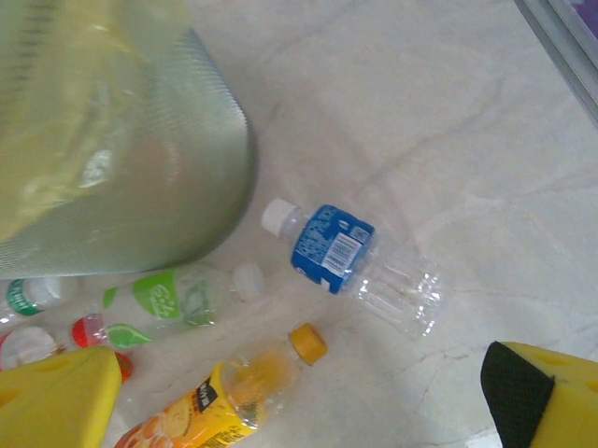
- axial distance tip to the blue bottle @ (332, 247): 17.4 cm
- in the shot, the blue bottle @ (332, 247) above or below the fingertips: above
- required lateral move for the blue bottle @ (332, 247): right
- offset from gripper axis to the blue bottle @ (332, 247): right 2.6 cm, down 6.6 cm
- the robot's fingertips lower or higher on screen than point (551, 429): higher
